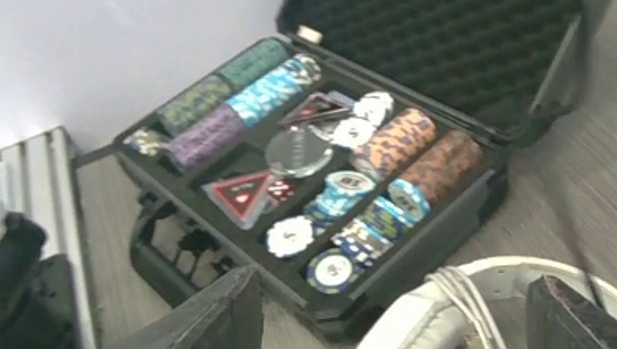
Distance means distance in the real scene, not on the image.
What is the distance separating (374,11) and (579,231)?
1.002ft

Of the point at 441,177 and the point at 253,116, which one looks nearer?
the point at 441,177

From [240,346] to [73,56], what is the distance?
71.1cm

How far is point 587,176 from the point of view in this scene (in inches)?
22.35

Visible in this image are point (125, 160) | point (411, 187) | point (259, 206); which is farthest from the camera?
point (125, 160)

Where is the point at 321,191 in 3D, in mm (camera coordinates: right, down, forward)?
(12, 15, 568)

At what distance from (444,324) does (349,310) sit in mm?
97

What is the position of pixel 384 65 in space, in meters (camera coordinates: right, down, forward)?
(0.076, -0.106, 0.667)

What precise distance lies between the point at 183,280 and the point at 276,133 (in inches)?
5.98

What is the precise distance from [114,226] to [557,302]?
2.018ft

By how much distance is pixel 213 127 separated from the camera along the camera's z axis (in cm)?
64.5

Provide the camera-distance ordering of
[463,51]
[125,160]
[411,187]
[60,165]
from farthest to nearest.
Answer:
[60,165], [125,160], [463,51], [411,187]

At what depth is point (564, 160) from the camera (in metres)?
0.59

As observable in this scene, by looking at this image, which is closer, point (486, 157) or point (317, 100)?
point (486, 157)

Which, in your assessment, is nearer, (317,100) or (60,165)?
(317,100)

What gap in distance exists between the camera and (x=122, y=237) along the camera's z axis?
0.67 metres

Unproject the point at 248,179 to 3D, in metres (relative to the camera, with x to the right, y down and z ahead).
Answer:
(-0.049, 0.005, 0.602)

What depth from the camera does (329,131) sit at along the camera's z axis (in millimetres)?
612

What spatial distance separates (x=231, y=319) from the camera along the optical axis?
0.12 m

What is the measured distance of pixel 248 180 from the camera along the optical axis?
60.1 centimetres

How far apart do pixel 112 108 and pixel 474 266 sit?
20.56 inches

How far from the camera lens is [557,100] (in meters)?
0.55

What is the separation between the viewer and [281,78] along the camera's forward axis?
675mm
